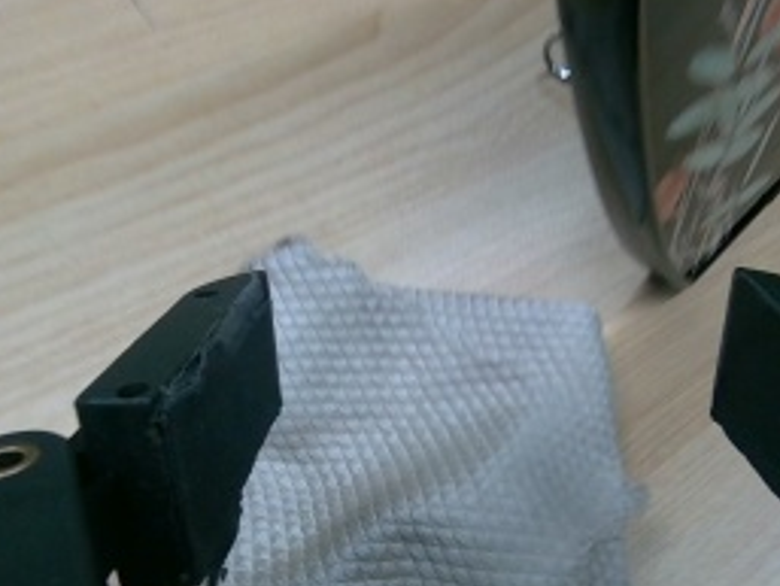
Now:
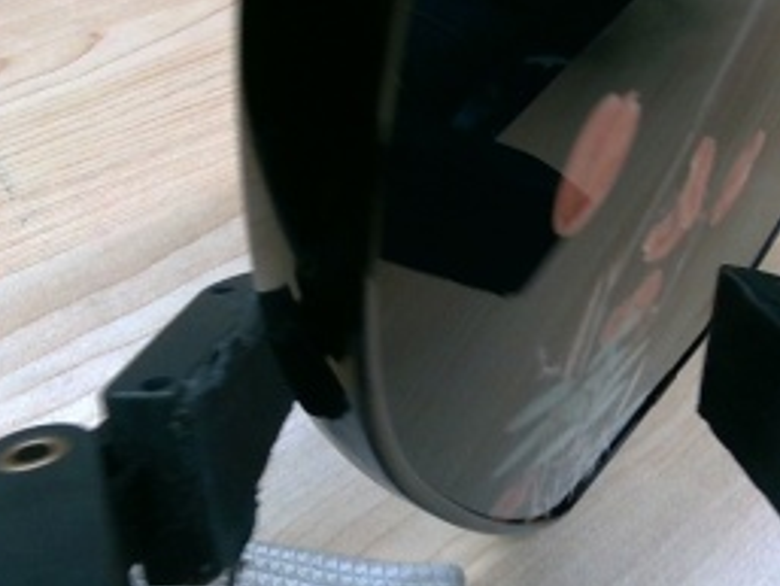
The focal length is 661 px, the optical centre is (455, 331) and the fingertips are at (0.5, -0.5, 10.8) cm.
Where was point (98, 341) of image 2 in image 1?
[240, 140]
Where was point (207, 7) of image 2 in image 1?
out of view
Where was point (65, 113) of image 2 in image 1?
out of view
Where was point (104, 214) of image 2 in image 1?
[238, 41]
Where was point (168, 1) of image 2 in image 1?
out of view
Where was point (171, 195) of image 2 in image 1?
[299, 28]
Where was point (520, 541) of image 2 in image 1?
[662, 303]
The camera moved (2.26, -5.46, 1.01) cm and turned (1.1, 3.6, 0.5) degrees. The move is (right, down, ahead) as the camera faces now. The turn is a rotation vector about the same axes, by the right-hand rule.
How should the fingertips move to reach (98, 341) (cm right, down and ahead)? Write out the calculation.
Same point in image 1: (240, 140)
Lens distortion: small
With the camera's turn undone = (240, 140) rotated by (-1.1, -3.6, -0.5) degrees = (193, 152)
Disparity in y = 152 − 341 = -189 px
Pixels from centre = 152 − 331 = -179 px
Depth = (focal length × move down − pixels from centre × move ahead) / disparity = (661 × (-5.46) − (-179) × 1.01) / (-189) = (-3609.06 − (-180.79)) / (-189) = -3428.27 / (-189) = 18.1 cm
Right of the camera = (x − centre x) × depth / focal length = (98 − 455) × 18.1 / 661 = -9.8 cm
Down from the camera = (y − centre y) × depth / focal length = (341 − 331) × 18.1 / 661 = 0.3 cm
Offset = (right, down, depth) − fingertips = (-9.8, 0.3, 18.1) − (0.5, -0.5, 10.8) = (-10.3, 0.8, 7.3) cm
If I closed now, would that point be between the fingertips? no
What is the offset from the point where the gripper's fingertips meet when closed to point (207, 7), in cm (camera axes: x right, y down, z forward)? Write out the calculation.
Same point in image 1: out of view, so can't triangulate
Depth ≈ 26.5 cm
Right of the camera = (x − centre x) × depth / focal length = (207 − 455) × 26.5 / 661 = -9.9 cm
Down from the camera = (y − centre y) × depth / focal length = (7 − 331) × 26.5 / 661 = -13.0 cm
Offset = (right, down, depth) − fingertips = (-9.9, -13.0, 26.5) − (0.5, -0.5, 10.8) = (-10.4, -12.5, 15.7) cm
If I closed now, would that point be between the fingertips? no
